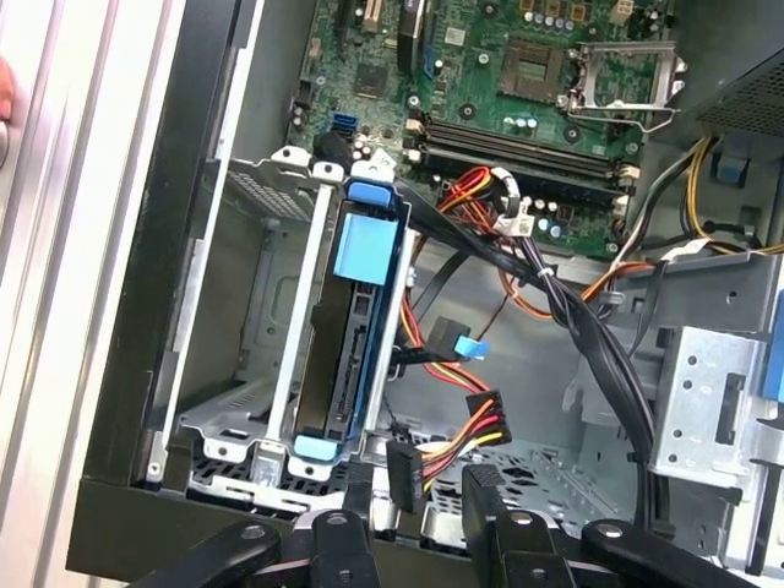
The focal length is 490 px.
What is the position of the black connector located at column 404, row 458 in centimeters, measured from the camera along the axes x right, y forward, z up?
(0.6, 17.4, -5.7)
